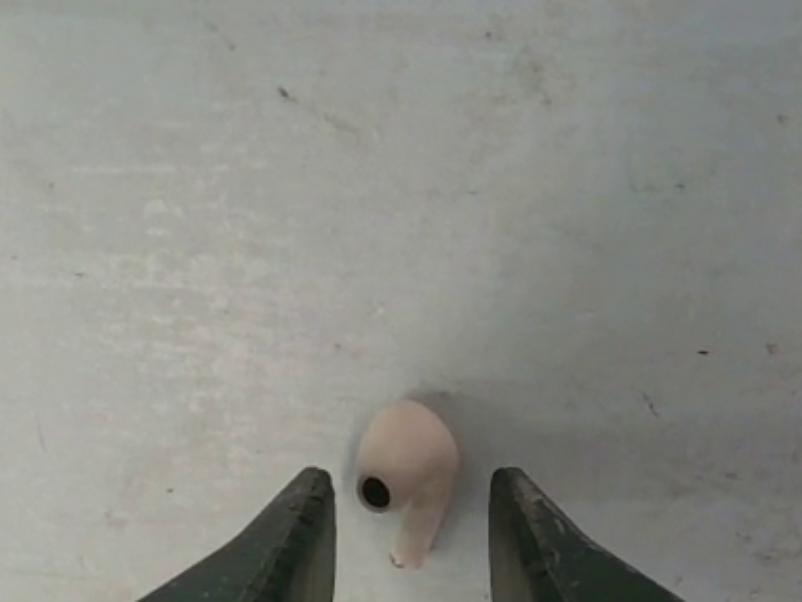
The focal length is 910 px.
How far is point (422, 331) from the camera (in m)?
0.145
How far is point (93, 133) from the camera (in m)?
0.143
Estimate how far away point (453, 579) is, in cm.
16.2
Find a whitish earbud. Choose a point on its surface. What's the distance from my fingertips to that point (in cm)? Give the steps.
Where the fingertips would meet: at (407, 487), depth ≈ 14.9 cm
Whitish earbud: at (407, 462), depth ≈ 15.0 cm
Forward = object depth - fingertip depth = 15.0 - 14.9 = 0.1 cm
Right of the fingertips ≈ 0.0 cm
Down from the fingertips ≈ -0.4 cm
Total distance = √(forward² + right² + down²) = √(0.1² + 0.0² + (-0.4)²) = 0.4 cm
